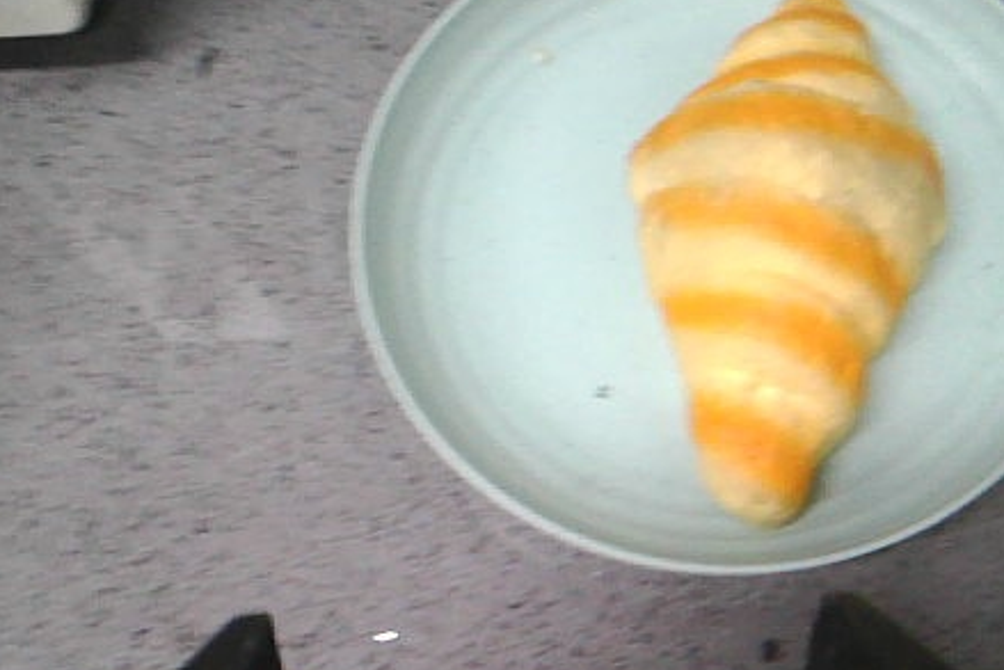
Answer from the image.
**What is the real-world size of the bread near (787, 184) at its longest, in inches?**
4.5

